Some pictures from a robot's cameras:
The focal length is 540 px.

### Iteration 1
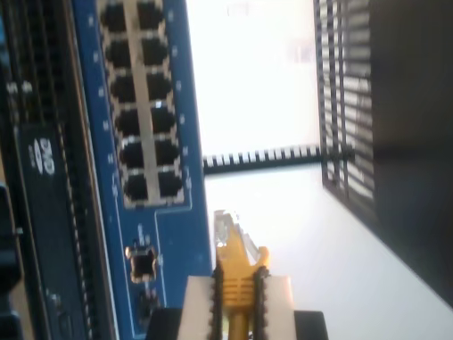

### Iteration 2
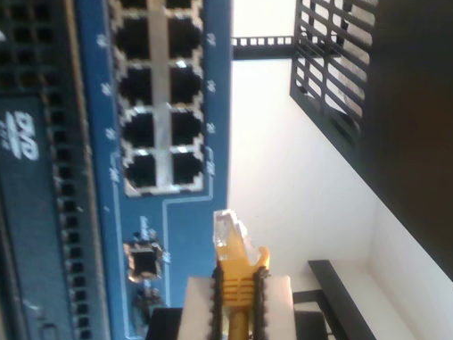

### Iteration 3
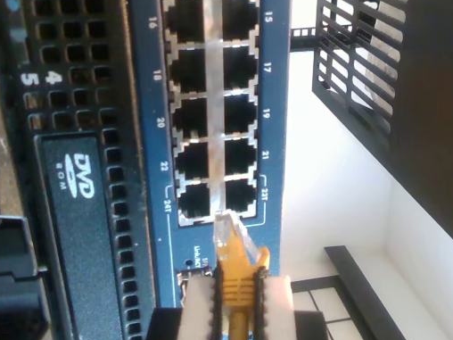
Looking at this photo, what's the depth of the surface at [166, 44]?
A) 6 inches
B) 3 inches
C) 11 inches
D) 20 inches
A
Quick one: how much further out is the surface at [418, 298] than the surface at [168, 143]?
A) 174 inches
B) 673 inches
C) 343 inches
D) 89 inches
A
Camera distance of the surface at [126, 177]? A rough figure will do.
6 inches
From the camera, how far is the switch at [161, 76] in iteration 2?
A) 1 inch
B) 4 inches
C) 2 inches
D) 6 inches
D
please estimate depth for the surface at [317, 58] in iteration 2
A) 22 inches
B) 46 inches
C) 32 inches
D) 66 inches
A
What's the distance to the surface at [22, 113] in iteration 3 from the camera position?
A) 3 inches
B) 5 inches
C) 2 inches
B
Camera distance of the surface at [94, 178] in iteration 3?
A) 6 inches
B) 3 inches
A
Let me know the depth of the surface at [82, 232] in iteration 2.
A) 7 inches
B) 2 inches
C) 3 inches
A
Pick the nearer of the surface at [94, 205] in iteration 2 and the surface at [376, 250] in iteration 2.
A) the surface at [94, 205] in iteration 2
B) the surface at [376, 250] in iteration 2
A
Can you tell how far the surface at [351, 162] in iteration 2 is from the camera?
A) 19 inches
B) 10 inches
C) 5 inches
A
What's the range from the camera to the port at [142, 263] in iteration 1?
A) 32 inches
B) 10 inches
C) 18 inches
B
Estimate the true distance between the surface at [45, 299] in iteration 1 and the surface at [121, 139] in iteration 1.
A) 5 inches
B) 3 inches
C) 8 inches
B
